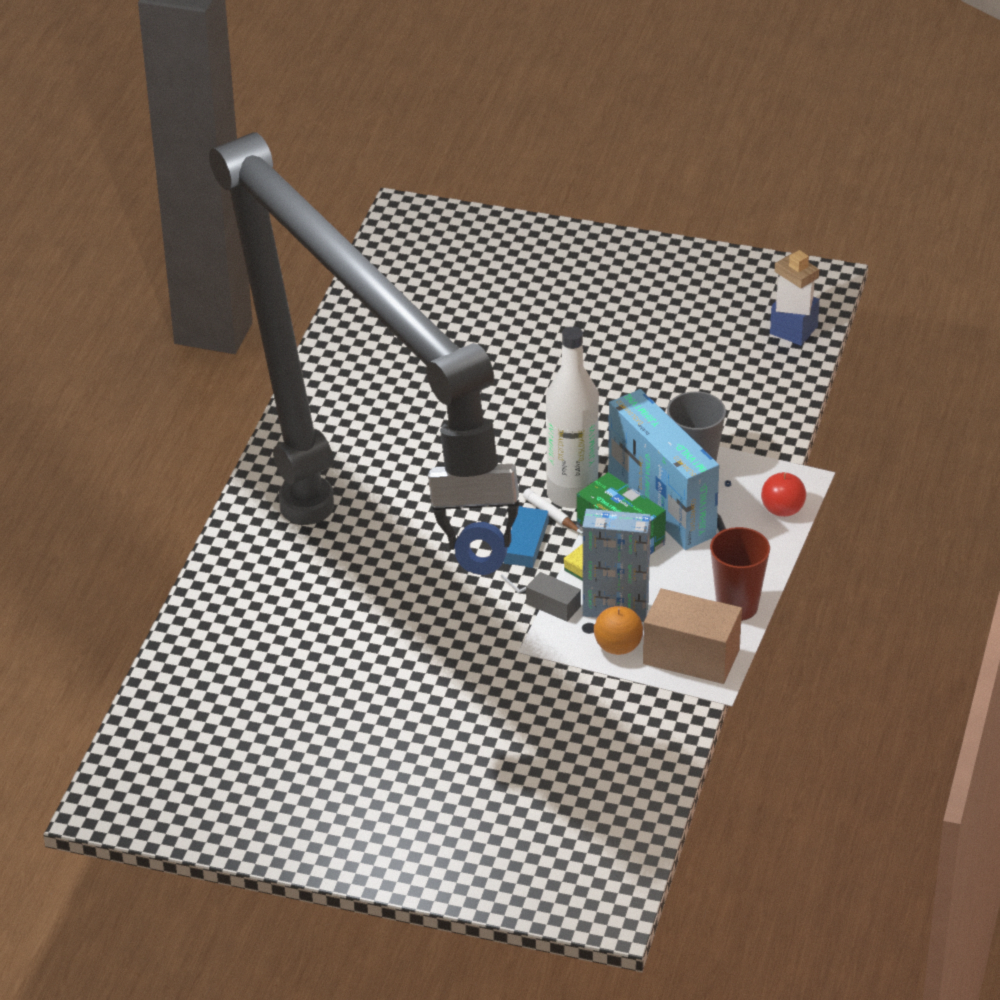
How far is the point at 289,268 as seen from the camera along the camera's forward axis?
21.171ft

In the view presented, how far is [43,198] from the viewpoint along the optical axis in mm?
6640

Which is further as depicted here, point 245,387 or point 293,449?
point 245,387

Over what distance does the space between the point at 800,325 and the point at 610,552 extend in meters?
0.692

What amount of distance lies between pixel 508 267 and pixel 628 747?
1.077m

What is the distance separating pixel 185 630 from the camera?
455.8cm

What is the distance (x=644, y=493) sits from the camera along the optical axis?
15.449ft

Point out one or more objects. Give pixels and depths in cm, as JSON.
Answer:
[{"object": "block", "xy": [794, 275], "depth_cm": 493.9}, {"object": "cup", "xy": [739, 567], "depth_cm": 446.8}]

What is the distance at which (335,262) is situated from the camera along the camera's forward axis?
429.6 centimetres

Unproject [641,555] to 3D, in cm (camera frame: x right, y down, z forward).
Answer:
(19.6, 7.7, 446.8)

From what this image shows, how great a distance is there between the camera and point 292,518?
471.2 centimetres

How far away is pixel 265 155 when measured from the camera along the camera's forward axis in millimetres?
4428

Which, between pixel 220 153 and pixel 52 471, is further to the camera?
pixel 52 471

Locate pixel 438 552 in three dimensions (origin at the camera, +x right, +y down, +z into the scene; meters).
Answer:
(-0.089, 0.076, 4.671)

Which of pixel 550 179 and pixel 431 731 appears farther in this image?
pixel 550 179

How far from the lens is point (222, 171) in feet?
14.523

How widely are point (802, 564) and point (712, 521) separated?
115.4cm

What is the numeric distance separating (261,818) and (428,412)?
0.857m
